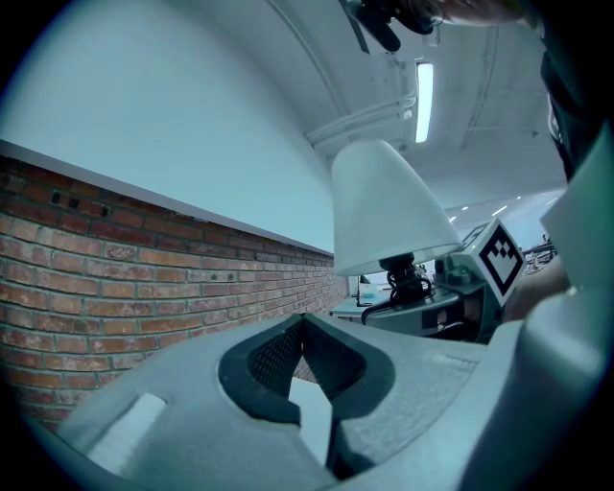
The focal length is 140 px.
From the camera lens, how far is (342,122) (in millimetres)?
1291

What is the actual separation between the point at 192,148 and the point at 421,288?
2.438 feet

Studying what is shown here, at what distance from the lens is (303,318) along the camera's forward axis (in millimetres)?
101

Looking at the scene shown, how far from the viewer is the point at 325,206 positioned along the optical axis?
1712mm

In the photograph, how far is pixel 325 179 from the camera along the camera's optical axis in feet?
6.40

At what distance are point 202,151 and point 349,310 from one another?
184.6 cm

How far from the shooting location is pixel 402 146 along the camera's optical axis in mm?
1736

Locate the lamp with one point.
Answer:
[384,206]

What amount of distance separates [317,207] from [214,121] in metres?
1.11

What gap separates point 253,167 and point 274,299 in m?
0.79

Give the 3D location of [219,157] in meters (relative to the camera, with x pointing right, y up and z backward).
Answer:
(-0.371, 0.367, -0.510)

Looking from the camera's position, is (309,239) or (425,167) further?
(425,167)

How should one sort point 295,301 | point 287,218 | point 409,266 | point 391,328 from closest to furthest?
point 391,328 < point 409,266 < point 287,218 < point 295,301

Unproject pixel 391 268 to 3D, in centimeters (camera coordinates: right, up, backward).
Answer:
(10.5, -3.0, -16.1)

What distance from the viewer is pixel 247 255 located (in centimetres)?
74.9

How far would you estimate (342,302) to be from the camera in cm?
201.1

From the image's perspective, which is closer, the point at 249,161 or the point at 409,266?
the point at 409,266

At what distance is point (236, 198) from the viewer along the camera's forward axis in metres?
0.57
